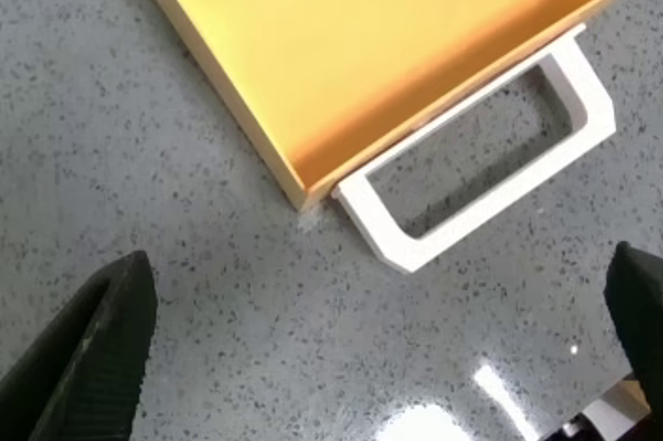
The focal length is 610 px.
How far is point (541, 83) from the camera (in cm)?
34.6
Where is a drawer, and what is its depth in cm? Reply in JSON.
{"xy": [347, 46], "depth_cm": 33.5}
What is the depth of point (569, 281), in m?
0.342
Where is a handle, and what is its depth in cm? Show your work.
Pixel: (405, 251)
Endpoints: (364, 235), (596, 77)
Span in pixels = √((596 − 364)² + (235 − 77)²) = 281 px
True span ≈ 14.7 cm
Depth = focal length × true span ÷ span in pixels = 610 × 14.7 ÷ 281 = 31.9 cm
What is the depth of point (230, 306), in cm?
32.2
